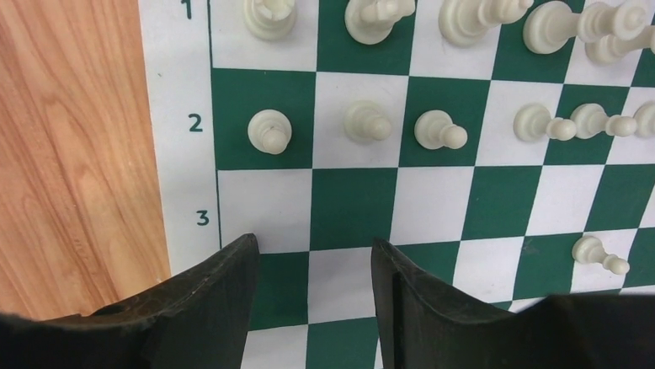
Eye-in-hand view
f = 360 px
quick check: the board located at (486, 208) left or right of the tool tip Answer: Confirmed: right.
